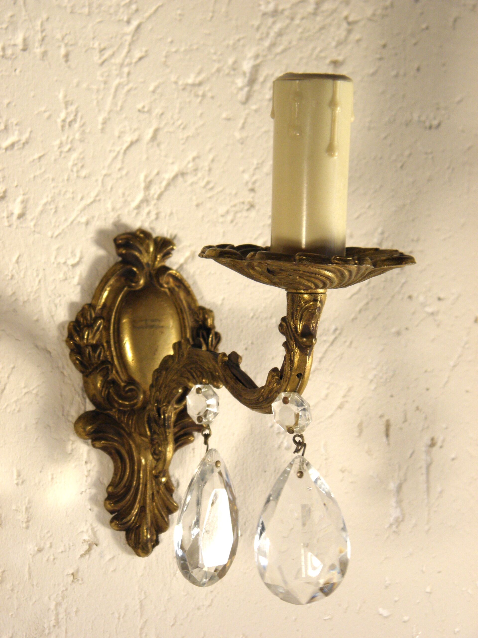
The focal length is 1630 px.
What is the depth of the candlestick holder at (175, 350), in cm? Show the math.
Edges: (413, 258), (133, 551)
Physical size ≈ 13.8 cm
Apparent size = √((413 − 133)² + (551 − 258)²) = 405 px
Distance from the camera = focal length × physical size ÷ apparent size = 1630 × 13.8 ÷ 405 = 55.5 cm
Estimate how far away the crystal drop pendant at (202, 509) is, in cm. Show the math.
Edges: (210, 448), (209, 585)
Physical size ≈ 4.9 cm
Apparent size = √((210 − 209)² + (585 − 448)²) = 137 px
Distance from the camera = focal length × physical size ÷ apparent size = 1630 × 4.9 ÷ 137 = 58.3 cm
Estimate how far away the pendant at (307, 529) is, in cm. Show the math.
Edges: (293, 457), (327, 595)
Physical size ≈ 4.7 cm
Apparent size = √((327 − 293)² + (595 − 457)²) = 142 px
Distance from the camera = focal length × physical size ÷ apparent size = 1630 × 4.7 ÷ 142 = 54.0 cm
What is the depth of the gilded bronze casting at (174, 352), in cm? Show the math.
Edges: (409, 256), (131, 549)
Physical size ≈ 13.8 cm
Apparent size = √((409 − 131)² + (549 − 256)²) = 404 px
Distance from the camera = focal length × physical size ÷ apparent size = 1630 × 13.8 ÷ 404 = 55.7 cm
